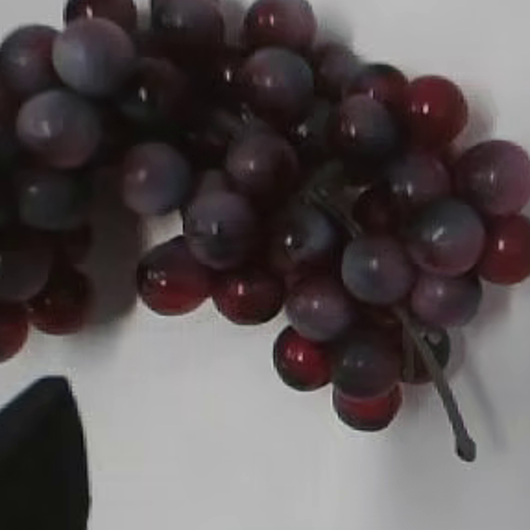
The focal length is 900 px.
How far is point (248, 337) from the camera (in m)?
0.252
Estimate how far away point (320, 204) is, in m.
0.212
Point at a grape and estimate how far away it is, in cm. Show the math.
Position in the image: (493, 172)
Endpoints: (468, 150), (523, 205)
Apparent span = √((523 − 468)² + (205 − 150)²) = 78 px
Physical span ≈ 1.9 cm
Depth = focal length × physical span ÷ apparent span = 900 × 1.9 ÷ 78 = 21.9 cm
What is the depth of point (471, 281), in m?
0.217
